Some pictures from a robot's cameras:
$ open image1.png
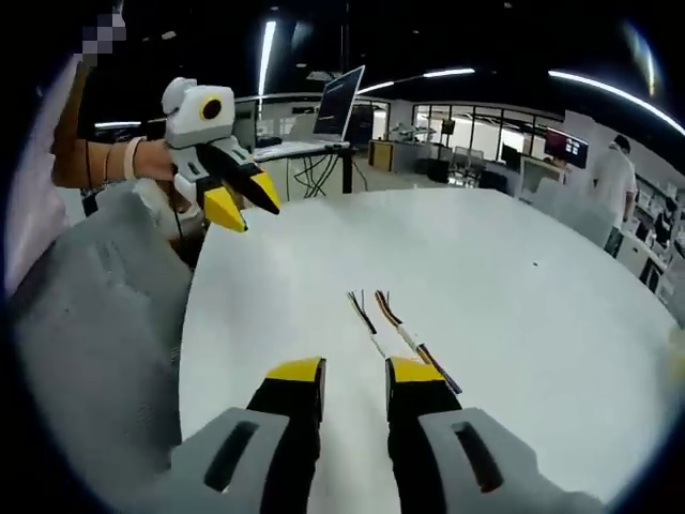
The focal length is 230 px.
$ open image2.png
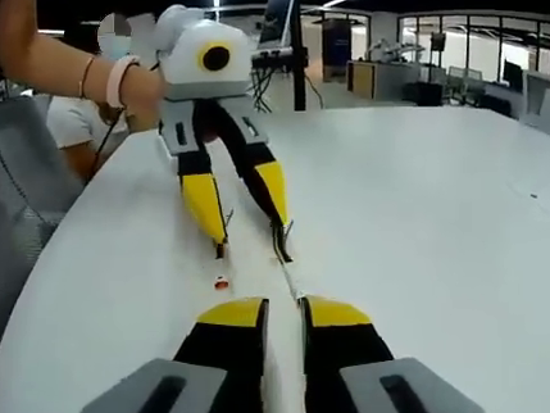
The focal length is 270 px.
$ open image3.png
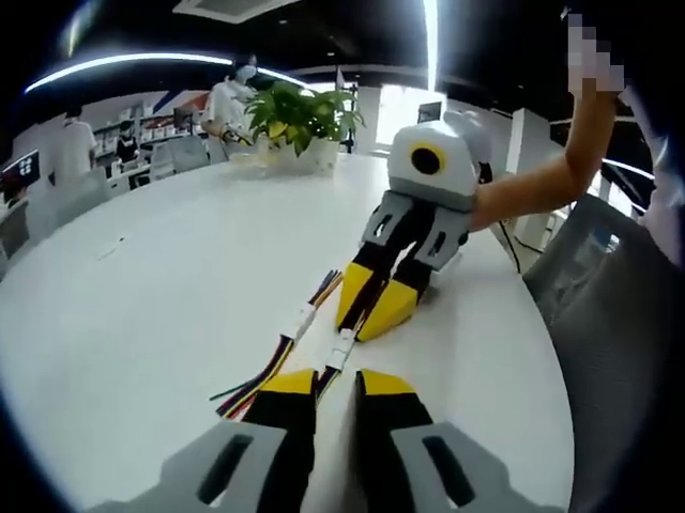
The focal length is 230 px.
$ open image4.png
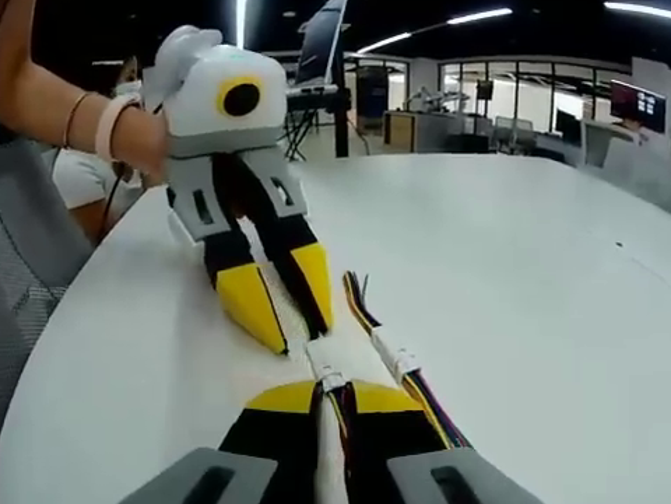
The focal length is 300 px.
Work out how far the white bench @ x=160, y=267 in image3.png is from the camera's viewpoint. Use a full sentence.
In camera coordinates, the white bench @ x=160, y=267 in image3.png has a depth of 7.7 inches.
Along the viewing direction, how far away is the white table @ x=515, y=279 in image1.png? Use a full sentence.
The white table @ x=515, y=279 in image1.png appears at a camera distance of 12.3 inches.
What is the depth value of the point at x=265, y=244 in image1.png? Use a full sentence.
The range from the camera to the point at x=265, y=244 in image1.png is 15.4 inches.
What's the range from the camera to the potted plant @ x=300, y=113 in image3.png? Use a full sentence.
Relative to the camera, the potted plant @ x=300, y=113 in image3.png sits at a depth of 21.0 inches.
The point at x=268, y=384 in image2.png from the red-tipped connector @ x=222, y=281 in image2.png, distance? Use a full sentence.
The Euclidean distance from the point at x=268, y=384 in image2.png to the red-tipped connector @ x=222, y=281 in image2.png measures 3.2 inches.
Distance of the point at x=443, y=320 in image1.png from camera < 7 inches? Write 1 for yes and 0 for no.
0
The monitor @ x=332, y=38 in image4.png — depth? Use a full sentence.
The z-distance from the camera to the monitor @ x=332, y=38 in image4.png is 19.2 inches.
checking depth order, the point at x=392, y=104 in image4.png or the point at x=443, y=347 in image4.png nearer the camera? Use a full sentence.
When the point at x=392, y=104 in image4.png and the point at x=443, y=347 in image4.png are compared by distance to the camera, the closer is the point at x=443, y=347 in image4.png.
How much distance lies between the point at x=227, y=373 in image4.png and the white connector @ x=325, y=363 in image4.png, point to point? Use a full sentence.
The vector from the point at x=227, y=373 in image4.png to the white connector @ x=325, y=363 in image4.png has a length of 2.0 inches.
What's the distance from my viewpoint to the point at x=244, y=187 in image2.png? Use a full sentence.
In camera coordinates, the point at x=244, y=187 in image2.png has a depth of 12.2 inches.
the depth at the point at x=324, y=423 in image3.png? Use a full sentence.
In camera coordinates, the point at x=324, y=423 in image3.png has a depth of 3.9 inches.
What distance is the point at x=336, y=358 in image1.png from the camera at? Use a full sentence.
The depth of the point at x=336, y=358 in image1.png is 8.1 inches.
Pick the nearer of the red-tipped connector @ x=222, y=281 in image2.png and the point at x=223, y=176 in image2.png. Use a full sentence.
Of the two, the red-tipped connector @ x=222, y=281 in image2.png and the point at x=223, y=176 in image2.png, the one nearest the camera is the red-tipped connector @ x=222, y=281 in image2.png.
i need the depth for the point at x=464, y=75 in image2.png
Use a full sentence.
The distance between the lens and the point at x=464, y=75 in image2.png is 144.4 inches.
